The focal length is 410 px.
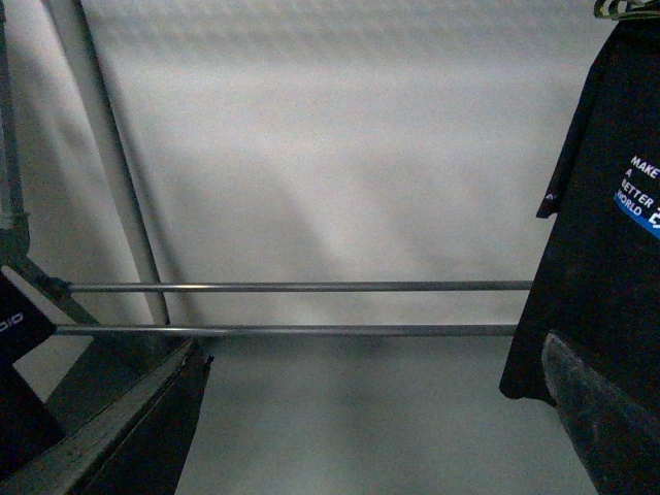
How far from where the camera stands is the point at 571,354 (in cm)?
8.8

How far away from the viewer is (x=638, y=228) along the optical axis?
22.94 inches

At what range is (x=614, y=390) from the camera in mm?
76

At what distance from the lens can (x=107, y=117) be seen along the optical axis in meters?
1.13

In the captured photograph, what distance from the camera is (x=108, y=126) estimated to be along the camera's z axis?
113.9 centimetres

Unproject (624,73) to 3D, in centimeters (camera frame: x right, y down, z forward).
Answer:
(41.4, -25.2, 57.3)

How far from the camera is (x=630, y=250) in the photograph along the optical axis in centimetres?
60.5

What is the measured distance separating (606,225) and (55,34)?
1210 millimetres

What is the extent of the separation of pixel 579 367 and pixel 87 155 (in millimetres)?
1295

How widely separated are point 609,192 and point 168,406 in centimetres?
72.9

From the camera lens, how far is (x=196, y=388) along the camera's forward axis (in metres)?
0.09

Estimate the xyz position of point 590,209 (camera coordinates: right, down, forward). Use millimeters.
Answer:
(422, -69, 661)

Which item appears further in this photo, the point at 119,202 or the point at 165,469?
the point at 119,202

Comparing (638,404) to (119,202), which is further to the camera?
(119,202)

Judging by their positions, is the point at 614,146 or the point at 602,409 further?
the point at 614,146

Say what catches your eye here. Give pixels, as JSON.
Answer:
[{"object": "T-shirt", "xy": [602, 238]}]

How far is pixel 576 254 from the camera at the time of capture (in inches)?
27.73
